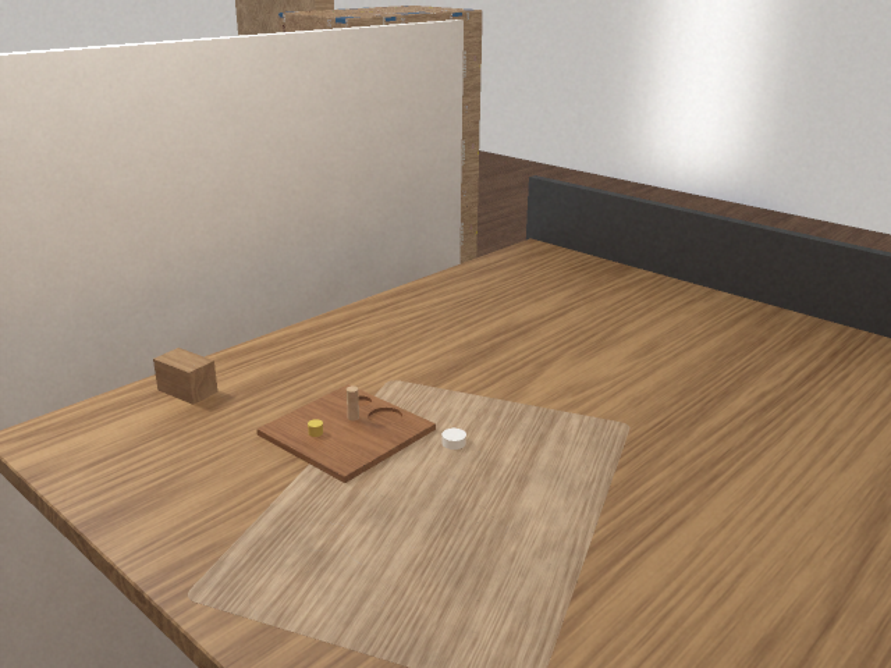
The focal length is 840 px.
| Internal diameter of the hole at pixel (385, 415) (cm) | 4 centimeters |
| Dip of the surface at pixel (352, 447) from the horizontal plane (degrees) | 0° |
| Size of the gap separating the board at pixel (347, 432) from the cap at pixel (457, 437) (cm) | 2 centimeters |
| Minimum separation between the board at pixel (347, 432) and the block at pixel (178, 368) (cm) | 12 centimeters |
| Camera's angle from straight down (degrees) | 65° |
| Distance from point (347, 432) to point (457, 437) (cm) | 13 centimeters |
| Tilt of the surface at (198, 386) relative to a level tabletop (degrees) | 89° |
